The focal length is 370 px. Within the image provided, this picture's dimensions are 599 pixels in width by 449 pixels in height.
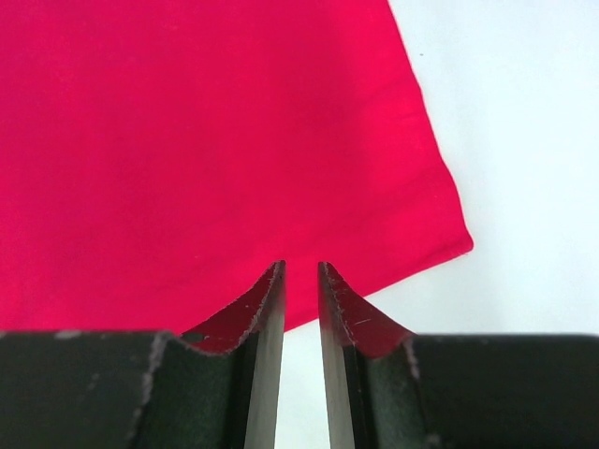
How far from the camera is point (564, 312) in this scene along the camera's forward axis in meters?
0.34

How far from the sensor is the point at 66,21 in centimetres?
28.5

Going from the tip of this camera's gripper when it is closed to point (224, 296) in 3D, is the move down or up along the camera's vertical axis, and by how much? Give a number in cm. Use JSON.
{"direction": "down", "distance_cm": 4.2}

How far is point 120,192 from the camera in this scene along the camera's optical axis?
300mm

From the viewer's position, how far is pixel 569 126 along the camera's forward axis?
320 mm

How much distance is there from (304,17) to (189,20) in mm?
92

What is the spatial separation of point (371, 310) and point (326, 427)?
0.29 meters

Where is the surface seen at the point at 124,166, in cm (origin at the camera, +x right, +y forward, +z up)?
(-14.7, 29.7, 5.0)

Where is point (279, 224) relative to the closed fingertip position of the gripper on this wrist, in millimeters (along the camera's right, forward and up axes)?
(-19, 161, 20)

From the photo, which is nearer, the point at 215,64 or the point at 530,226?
the point at 215,64

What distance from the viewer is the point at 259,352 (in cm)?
7.1

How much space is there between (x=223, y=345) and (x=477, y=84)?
1.068 ft

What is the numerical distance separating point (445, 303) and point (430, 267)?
3.8 centimetres

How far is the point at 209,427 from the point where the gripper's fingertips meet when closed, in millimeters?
102

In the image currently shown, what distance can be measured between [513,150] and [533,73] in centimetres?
6.7

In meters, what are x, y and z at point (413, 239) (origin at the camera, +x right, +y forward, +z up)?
(0.095, 0.319, -0.011)

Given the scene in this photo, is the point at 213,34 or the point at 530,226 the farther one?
the point at 530,226

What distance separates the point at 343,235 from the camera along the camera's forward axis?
31.5 cm

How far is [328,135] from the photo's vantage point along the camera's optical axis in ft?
1.00

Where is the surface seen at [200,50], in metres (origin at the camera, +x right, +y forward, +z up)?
(-0.082, 0.291, 0.141)

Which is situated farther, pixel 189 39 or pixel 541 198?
pixel 541 198

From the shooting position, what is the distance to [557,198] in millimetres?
326

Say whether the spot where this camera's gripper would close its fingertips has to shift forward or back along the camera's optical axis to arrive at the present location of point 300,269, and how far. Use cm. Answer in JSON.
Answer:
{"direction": "forward", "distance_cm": 16.6}

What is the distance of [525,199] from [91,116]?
377 millimetres

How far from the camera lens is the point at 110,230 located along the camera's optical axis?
0.30 m
